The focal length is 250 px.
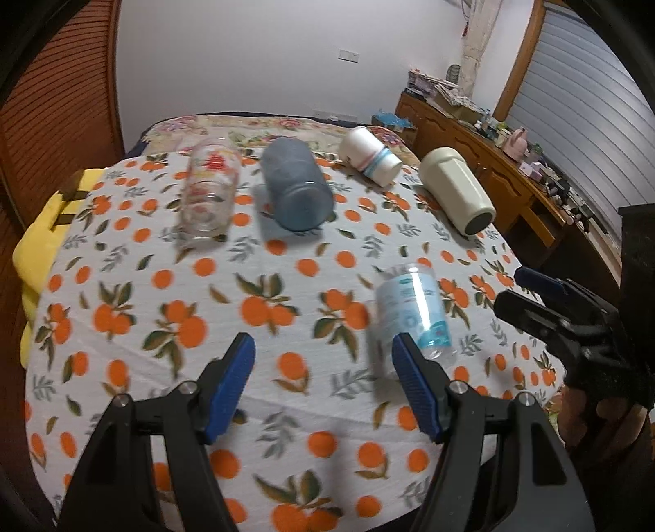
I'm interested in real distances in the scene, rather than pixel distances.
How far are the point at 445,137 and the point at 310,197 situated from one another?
1.80m

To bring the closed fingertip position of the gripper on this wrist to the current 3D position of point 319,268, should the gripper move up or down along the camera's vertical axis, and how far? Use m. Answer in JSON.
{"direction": "up", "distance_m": 0.039}

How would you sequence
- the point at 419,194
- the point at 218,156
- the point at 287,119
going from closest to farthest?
the point at 218,156 → the point at 419,194 → the point at 287,119

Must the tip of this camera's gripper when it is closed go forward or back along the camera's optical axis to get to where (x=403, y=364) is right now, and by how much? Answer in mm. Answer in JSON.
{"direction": "back", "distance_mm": 31}

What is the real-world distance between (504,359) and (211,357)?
29.9 cm

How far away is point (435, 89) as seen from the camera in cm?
144.3

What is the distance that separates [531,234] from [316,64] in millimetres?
1967

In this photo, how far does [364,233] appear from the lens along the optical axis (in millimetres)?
288

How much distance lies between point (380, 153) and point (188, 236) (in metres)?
0.28

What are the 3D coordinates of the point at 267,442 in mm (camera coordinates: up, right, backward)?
(-113, -38, -137)

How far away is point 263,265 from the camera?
226 millimetres

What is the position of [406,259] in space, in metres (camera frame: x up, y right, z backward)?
(0.015, 0.093, -0.279)

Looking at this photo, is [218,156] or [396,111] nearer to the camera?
[218,156]

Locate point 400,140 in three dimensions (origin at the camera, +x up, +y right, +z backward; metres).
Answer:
(0.772, 0.440, -1.283)

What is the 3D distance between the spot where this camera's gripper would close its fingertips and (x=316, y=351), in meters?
0.06

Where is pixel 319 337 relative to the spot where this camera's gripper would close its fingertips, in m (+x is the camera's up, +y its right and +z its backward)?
(-0.017, -0.004, -0.065)

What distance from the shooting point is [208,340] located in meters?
0.17

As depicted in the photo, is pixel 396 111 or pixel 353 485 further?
pixel 396 111

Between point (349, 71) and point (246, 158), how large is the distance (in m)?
2.00

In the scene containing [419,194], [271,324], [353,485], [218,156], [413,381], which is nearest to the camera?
[413,381]

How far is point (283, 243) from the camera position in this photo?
9.78 inches

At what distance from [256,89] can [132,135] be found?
115.0 centimetres

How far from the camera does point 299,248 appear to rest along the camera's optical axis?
0.25 meters

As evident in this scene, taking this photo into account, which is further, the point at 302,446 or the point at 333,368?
the point at 333,368

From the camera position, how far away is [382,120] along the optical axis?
168.0 cm

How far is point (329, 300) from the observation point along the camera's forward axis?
0.22 metres

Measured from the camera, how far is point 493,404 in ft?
0.21
